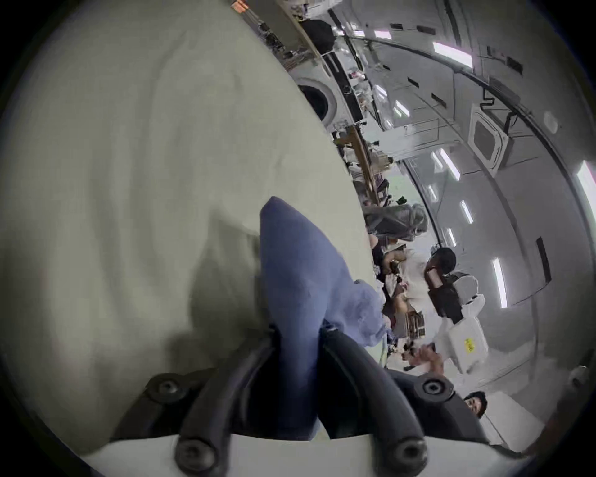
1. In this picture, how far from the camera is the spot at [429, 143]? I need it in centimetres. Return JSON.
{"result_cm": 488.0}
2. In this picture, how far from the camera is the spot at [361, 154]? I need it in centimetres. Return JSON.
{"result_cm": 133.1}
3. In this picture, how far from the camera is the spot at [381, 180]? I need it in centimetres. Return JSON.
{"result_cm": 205.3}
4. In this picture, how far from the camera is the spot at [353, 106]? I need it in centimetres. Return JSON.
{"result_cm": 97.8}
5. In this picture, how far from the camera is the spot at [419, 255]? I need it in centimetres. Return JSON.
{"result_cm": 129.9}
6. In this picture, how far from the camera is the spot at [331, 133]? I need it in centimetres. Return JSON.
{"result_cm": 121.3}
